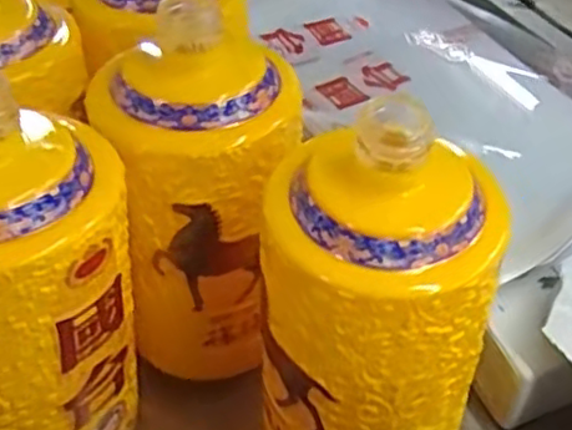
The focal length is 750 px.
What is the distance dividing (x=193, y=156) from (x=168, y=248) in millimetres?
49

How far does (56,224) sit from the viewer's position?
25.3 cm

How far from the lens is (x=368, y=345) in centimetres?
25.3

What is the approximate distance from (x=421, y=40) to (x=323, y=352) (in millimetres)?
321

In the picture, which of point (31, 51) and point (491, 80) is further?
point (491, 80)

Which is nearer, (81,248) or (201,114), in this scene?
(81,248)

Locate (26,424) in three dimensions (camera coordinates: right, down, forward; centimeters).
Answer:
(-9.2, 7.4, 29.3)

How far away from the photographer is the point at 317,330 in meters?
0.258

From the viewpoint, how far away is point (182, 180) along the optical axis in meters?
0.294

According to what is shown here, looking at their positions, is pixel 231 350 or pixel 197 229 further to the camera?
pixel 231 350

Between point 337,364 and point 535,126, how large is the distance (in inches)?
9.81

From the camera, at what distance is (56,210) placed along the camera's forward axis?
0.835 ft

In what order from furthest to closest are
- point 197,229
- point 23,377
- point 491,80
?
point 491,80 > point 197,229 > point 23,377

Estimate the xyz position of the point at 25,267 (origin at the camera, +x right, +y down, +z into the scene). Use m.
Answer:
(-0.080, 0.015, 0.245)

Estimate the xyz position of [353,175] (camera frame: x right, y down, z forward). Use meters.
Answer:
(0.023, -0.014, 0.259)

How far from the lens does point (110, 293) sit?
0.283m

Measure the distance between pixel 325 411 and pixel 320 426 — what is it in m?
0.013

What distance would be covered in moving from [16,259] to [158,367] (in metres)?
0.149

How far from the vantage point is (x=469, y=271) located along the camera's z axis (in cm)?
24.4

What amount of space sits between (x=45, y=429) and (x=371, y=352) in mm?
129

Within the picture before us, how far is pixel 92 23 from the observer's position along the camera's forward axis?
0.367 metres

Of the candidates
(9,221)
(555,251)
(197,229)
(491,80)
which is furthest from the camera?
(491,80)

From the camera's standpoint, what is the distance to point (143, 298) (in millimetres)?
349
